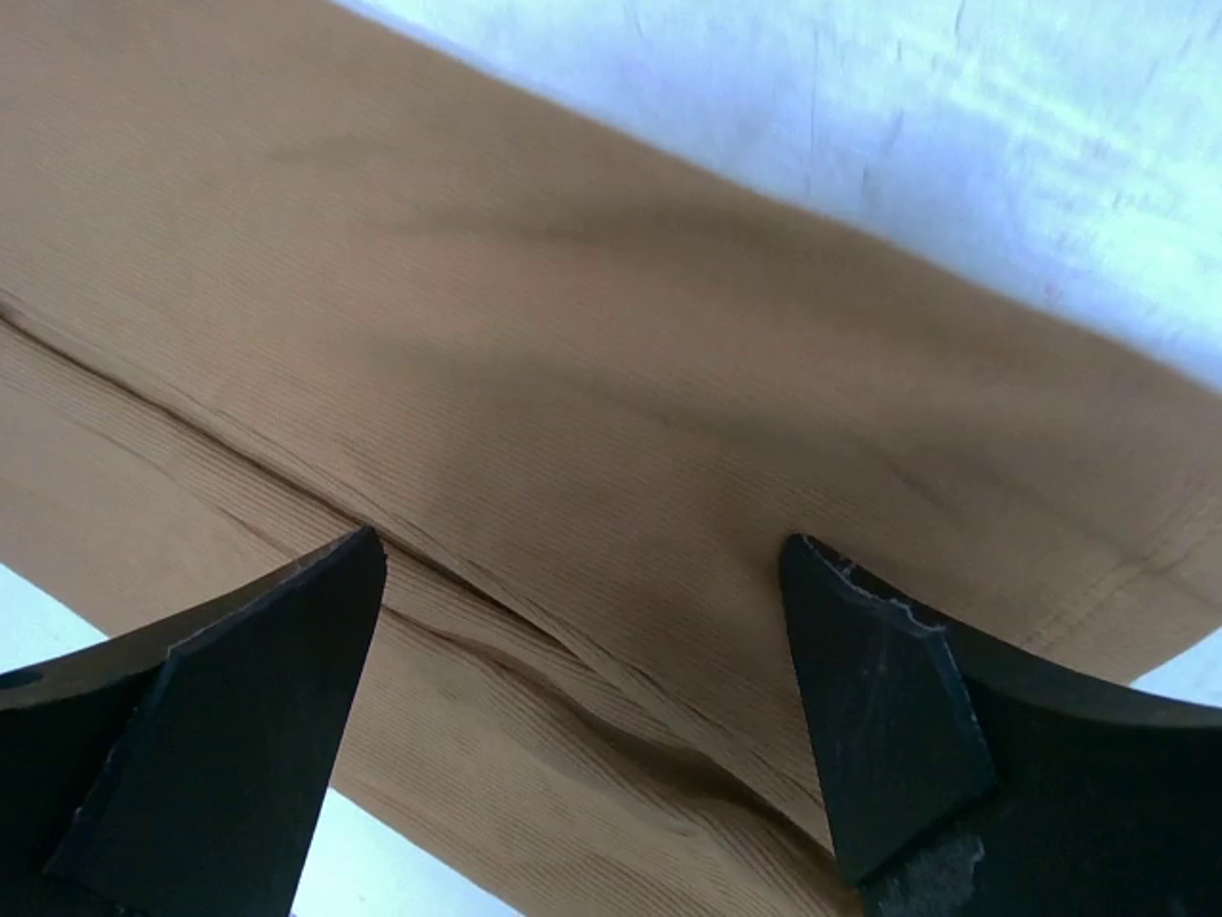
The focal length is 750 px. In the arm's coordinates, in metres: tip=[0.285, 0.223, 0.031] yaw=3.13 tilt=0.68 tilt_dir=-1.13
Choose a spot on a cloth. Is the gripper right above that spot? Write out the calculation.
Cloth: pixel (329, 281)
Spot straight below the gripper: (606, 527)
Error right in the image ≈ -0.065 m
Error up in the image ≈ 0.051 m
Image right, in the arm's axes = (cos(yaw), sin(yaw)) = (cos(3.13), sin(3.13)) = (-1.000, 0.012)
Image up, in the arm's axes = (-sin(yaw), cos(yaw)) = (-0.012, -1.000)
Move = error right × image right + error up × image up = -0.065 × (-1.000, 0.012) + 0.051 × (-0.012, -1.000) = (0.064, -0.052) m
New position = tip + move = (0.285, 0.223) + (0.064, -0.052) = (0.349, 0.171) m
Length of the move = √(0.064² + (-0.052)²) = 0.082 m
Lined up (within 0.02 m)? 0.082 ≥ 0.02, so no
